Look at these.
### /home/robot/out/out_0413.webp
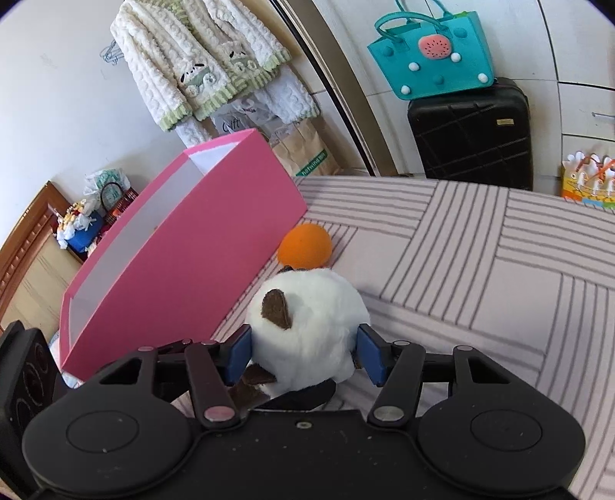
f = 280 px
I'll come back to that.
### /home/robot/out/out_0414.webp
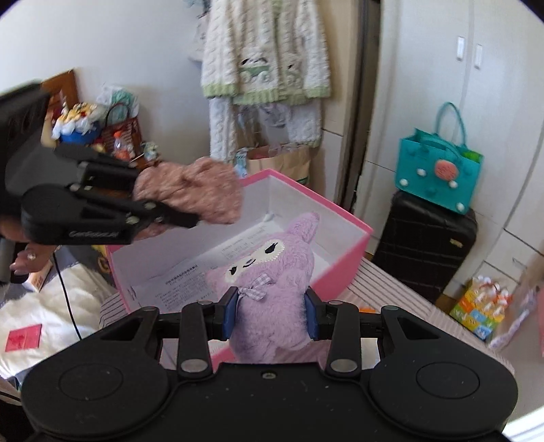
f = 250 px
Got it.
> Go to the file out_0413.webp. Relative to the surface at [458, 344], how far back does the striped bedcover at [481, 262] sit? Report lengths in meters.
0.024 meters
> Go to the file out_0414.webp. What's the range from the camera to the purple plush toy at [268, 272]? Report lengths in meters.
0.149 meters
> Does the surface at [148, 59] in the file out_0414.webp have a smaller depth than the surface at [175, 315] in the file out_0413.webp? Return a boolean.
false
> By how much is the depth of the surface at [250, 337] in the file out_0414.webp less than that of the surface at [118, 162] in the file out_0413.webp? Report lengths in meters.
1.094 meters
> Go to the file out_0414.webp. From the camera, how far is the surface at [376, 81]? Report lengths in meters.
0.827 meters
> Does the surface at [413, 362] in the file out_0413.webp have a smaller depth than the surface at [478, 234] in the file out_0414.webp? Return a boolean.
true
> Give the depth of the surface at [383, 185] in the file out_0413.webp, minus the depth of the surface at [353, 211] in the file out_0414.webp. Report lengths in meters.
-0.992 meters
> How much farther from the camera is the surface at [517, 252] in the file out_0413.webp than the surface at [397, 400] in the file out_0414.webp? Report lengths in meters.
0.126 meters
